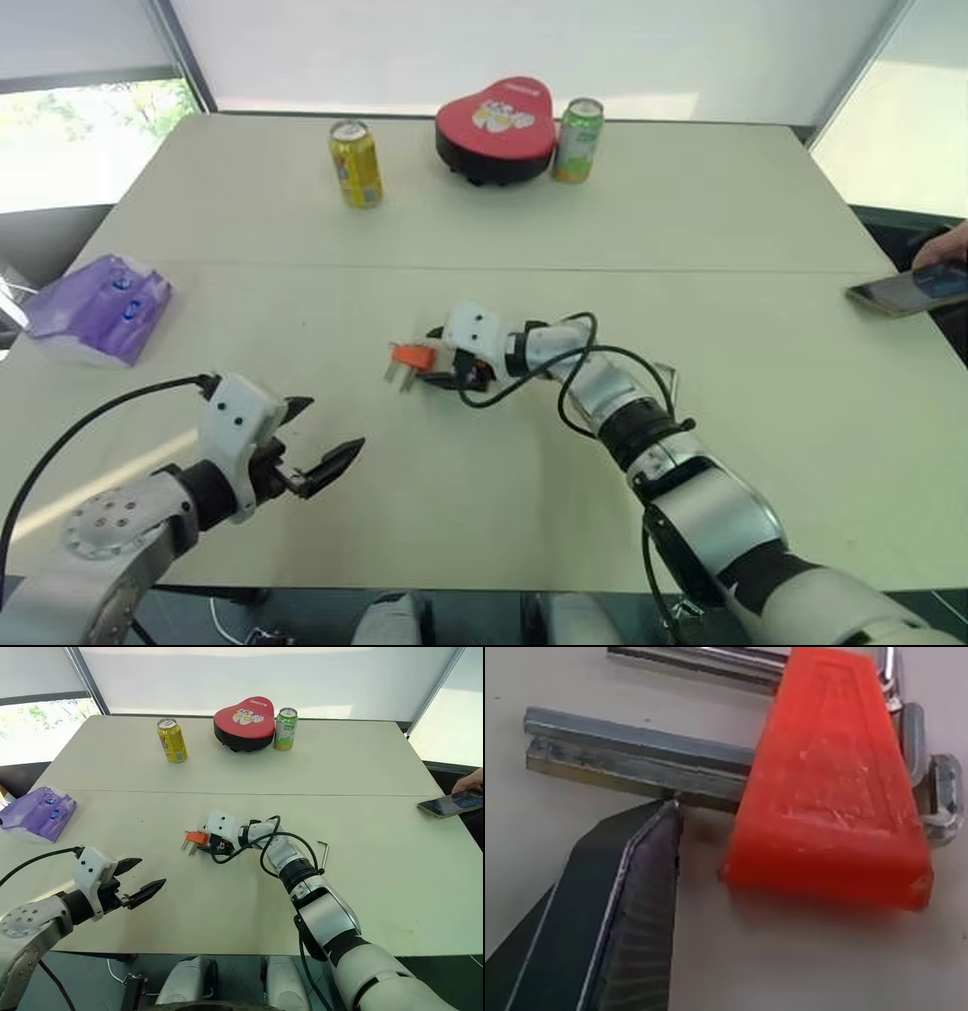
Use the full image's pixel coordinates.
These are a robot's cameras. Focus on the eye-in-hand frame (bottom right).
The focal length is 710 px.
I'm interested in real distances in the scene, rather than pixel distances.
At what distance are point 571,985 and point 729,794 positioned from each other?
2.12 inches

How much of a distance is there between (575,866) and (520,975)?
1.6 cm

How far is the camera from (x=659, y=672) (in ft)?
0.41

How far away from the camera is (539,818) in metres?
0.11

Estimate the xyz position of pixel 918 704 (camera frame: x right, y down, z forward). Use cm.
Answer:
(3.4, -2.2, 12.3)

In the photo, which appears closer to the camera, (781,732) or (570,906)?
(570,906)

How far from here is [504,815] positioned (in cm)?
10.8

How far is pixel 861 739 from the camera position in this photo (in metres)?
0.10

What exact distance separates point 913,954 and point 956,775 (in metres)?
0.03

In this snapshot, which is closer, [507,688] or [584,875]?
[584,875]

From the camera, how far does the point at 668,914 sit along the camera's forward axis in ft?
0.31

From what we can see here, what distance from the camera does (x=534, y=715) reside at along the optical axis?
0.11 meters

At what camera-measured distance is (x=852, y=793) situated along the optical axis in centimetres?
9.7

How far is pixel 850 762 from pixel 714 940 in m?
0.03

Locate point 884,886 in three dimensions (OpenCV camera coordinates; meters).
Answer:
(0.021, 0.007, 0.091)

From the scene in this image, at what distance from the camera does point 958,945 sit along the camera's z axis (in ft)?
0.35
